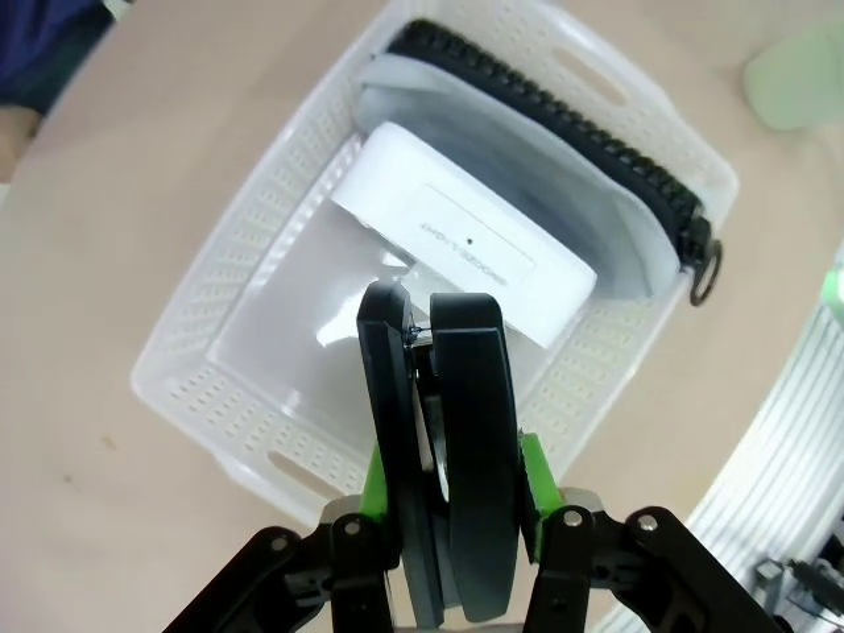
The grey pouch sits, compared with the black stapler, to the right in the photo.
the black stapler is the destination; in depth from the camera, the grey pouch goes closer
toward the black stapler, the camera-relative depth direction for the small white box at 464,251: closer
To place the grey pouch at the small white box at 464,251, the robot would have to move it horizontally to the left in the image.
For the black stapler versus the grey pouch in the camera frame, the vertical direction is down.
